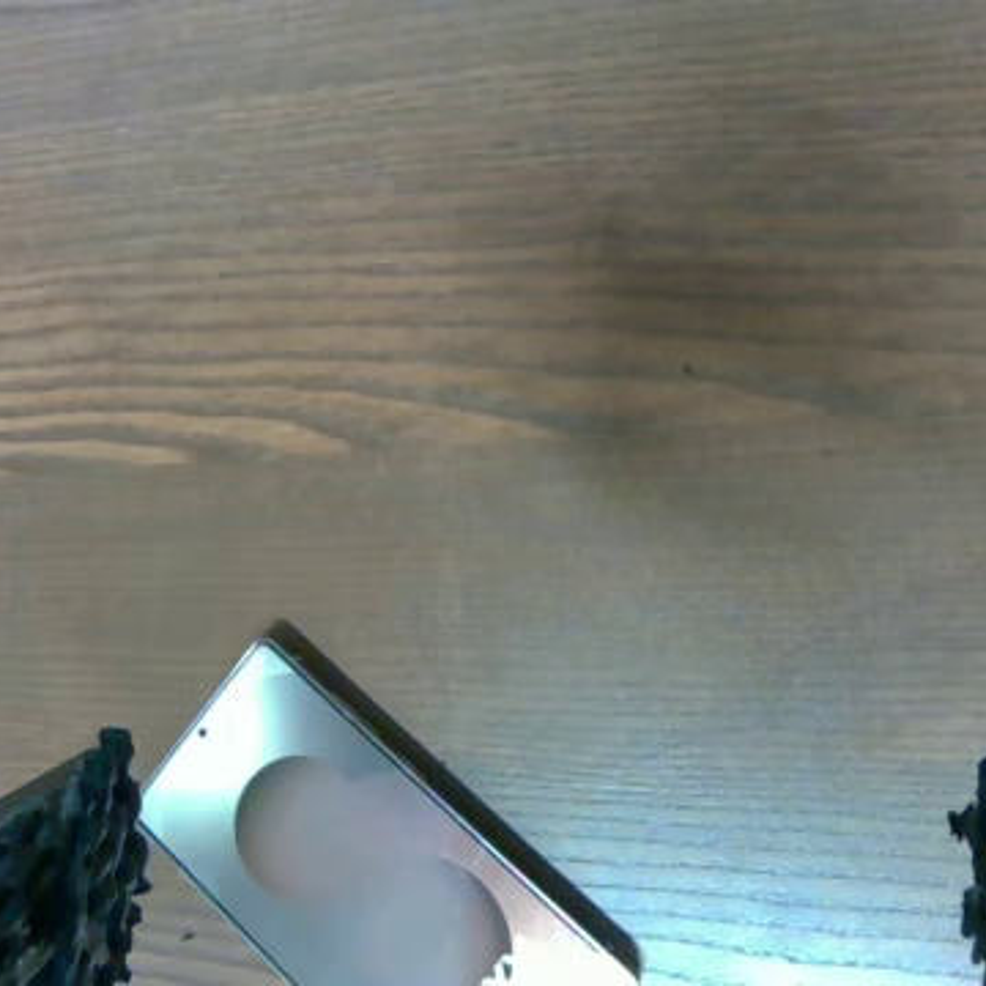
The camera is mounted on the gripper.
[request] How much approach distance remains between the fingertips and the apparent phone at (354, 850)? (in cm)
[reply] 13.2 cm
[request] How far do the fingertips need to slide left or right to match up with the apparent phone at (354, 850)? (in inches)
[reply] Left by 2.8 in
